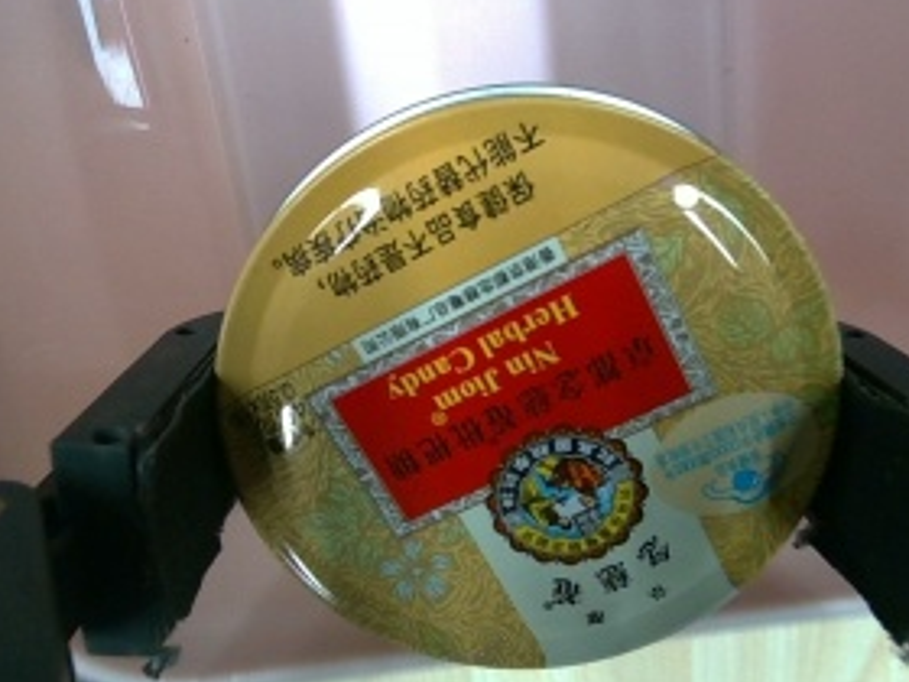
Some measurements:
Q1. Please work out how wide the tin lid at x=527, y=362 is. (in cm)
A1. My estimate is 6.1 centimetres.

